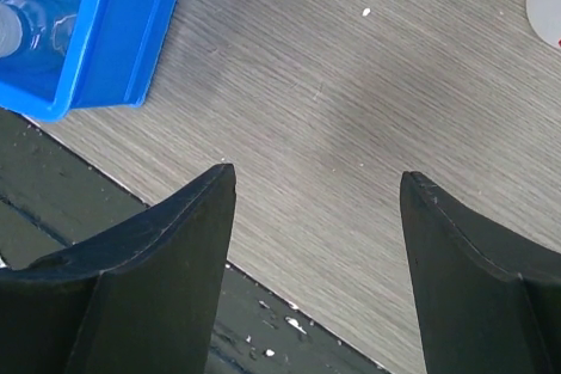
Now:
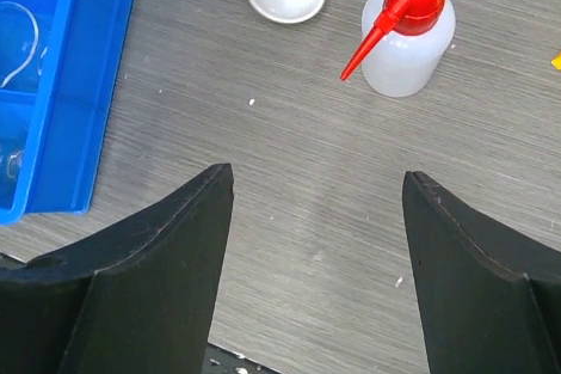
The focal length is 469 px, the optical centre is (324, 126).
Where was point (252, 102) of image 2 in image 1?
[366, 12]
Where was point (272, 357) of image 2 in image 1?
[329, 317]
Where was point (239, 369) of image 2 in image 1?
[289, 319]
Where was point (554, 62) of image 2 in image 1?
out of view
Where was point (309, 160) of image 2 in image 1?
[424, 105]
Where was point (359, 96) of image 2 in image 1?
[511, 36]
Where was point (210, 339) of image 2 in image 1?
[263, 281]
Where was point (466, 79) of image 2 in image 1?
out of view
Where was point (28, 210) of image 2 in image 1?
[73, 105]
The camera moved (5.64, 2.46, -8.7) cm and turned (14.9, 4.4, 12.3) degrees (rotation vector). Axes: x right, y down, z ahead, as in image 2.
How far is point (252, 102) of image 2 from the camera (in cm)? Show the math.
Match in image 1: (366, 12)
Lens distortion: small
With the camera's turn undone = (366, 12) rotated by (-14.9, -4.4, -12.3) degrees = (318, 133)
Parallax in x = 318 - 252 = 66 px
Pixels from centre = 318 - 324 = -6 px
Depth = (focal length * move right - pixels from centre * move ahead) / parallax = (469 * 5.64 - (-6) * (-8.7)) / 66 = (2645.16 - 52.2) / 66 = 2592.96 / 66 = 39.3 cm
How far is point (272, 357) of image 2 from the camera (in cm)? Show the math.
Match in image 1: (329, 317)
Lens distortion: small
With the camera's turn undone = (329, 317) rotated by (-14.9, -4.4, -12.3) degrees = (352, 476)
Parallax in y = 476 - 357 = 119 px
Pixels from centre = 476 - 126 = 350 px
Depth = (focal length * move down - pixels from centre * move ahead) / parallax = (469 * 2.46 - 350 * (-8.7)) / 119 = (1153.74 - (-3045)) / 119 = 4198.74 / 119 = 35.3 cm
